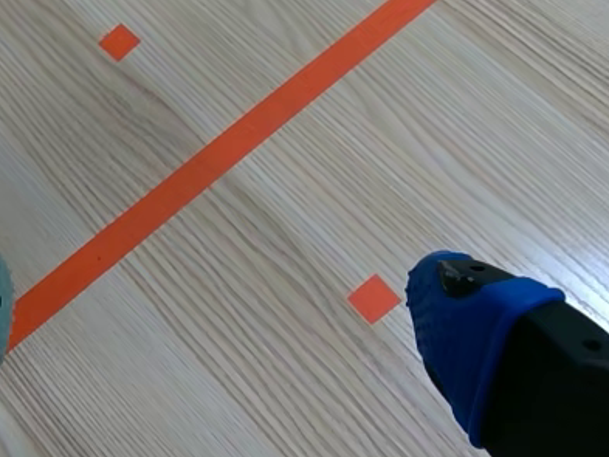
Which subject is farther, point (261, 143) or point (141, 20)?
point (141, 20)

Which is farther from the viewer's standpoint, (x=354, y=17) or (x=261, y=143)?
(x=354, y=17)

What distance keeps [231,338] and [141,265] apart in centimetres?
6.3

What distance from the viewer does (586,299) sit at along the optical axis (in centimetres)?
31.2

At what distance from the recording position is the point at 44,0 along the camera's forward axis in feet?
1.246

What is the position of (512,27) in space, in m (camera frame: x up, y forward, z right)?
(0.119, 0.371, 0.122)

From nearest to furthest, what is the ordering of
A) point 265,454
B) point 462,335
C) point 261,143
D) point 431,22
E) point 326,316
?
point 462,335 < point 265,454 < point 326,316 < point 261,143 < point 431,22

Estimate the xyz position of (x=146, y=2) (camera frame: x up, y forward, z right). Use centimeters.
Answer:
(14.1, 37.8, -9.9)

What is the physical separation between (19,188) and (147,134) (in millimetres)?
79

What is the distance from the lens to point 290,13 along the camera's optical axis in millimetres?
375

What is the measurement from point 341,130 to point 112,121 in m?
0.132

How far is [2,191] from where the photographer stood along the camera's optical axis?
1.092 feet

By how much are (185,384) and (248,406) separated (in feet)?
0.110

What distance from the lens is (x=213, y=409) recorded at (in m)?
0.292

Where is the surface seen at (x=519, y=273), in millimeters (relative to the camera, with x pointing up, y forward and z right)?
(-23, 317, 110)

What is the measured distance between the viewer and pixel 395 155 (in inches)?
13.42

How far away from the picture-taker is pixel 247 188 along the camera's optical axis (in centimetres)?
33.4

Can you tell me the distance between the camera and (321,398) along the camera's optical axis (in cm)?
29.4

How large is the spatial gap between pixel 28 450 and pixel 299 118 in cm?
22.6

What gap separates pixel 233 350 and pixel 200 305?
0.029 meters

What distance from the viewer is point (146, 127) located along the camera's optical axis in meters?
0.347

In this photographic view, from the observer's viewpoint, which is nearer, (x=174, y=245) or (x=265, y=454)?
(x=265, y=454)

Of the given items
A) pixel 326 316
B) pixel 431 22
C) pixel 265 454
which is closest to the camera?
pixel 265 454
